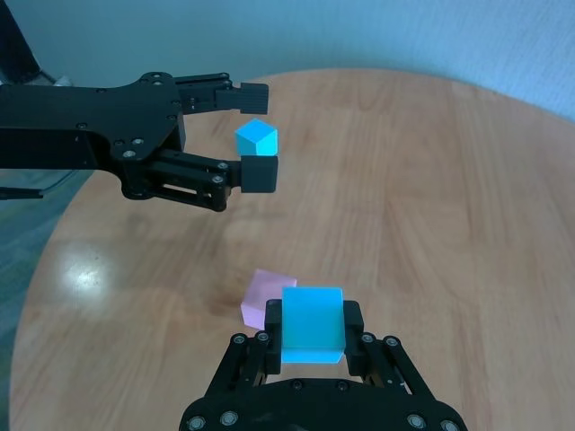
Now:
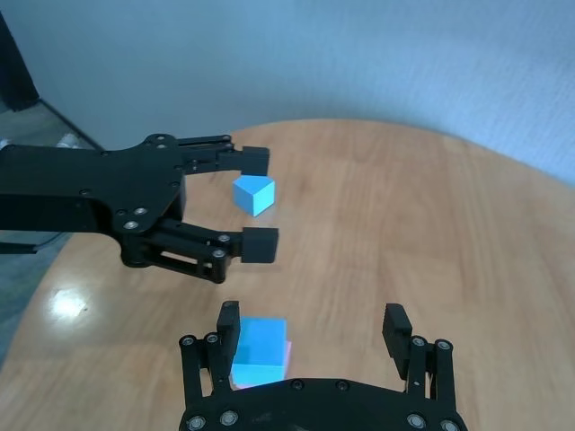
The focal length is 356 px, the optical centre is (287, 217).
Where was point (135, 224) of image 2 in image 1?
[133, 153]
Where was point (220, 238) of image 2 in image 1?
[219, 165]
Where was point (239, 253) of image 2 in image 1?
[238, 183]
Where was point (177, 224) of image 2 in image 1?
[175, 154]
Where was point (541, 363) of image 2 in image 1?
[546, 297]
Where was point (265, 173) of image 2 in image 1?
[265, 113]
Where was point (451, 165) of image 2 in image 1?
[459, 111]
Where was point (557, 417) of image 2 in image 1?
[560, 345]
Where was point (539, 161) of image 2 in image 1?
[553, 102]
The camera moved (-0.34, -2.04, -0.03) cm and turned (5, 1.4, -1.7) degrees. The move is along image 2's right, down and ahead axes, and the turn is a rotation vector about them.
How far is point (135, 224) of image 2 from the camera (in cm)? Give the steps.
In image 1: (133, 153)
Lens distortion: small
Without the rotation = (133, 153) rotated by (-5, -1.4, 1.7) degrees = (126, 179)
Shift in y = 179 − 224 = -45 px
Pixels from centre = 179 − 217 = -38 px
Depth = (focal length × move down − pixels from centre × move ahead) ÷ shift = (356 × (-2.04) − (-38) × (-0.03)) ÷ (-45) = (-726.24 − 1.14) ÷ (-45) = -727.38 ÷ (-45) = 16.2 cm
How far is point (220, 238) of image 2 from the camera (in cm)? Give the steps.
In image 1: (219, 165)
Lens distortion: small
Without the rotation = (219, 165) rotated by (-5, -1.4, 1.7) degrees = (212, 194)
Shift in y = 194 − 238 = -44 px
Pixels from centre = 194 − 217 = -23 px
Depth = (focal length × move down − pixels from centre × move ahead) ÷ shift = (356 × (-2.04) − (-23) × (-0.03)) ÷ (-44) = (-726.24 − 0.69) ÷ (-44) = -726.93 ÷ (-44) = 16.5 cm
